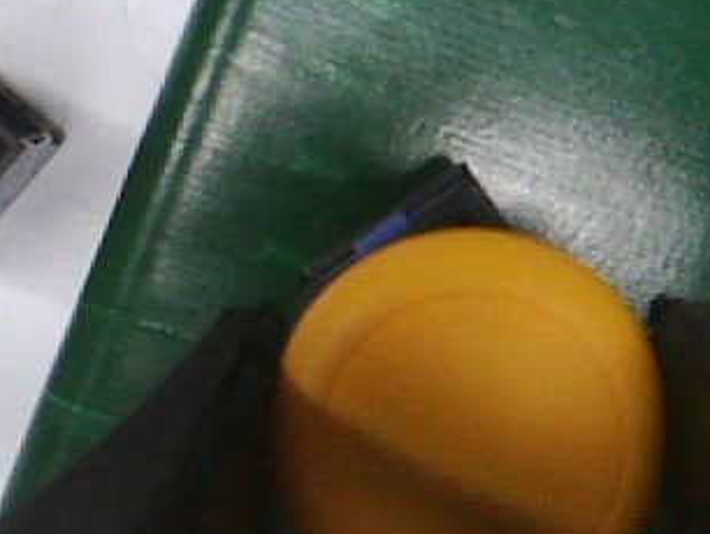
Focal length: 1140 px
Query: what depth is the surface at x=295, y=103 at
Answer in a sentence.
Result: I'd say 7.1 inches.
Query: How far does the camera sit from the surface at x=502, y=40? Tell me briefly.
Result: Close to 7.1 inches.
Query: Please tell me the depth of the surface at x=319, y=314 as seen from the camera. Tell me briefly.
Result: Maybe 4.3 inches.
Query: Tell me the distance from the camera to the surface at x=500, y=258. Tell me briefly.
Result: Somewhere near 4.2 inches.
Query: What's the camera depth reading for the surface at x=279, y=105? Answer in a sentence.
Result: I'd say 7.1 inches.
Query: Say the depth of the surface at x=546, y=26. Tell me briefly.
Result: 7.1 inches or so.
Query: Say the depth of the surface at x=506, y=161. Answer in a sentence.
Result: I'd say 7.2 inches.
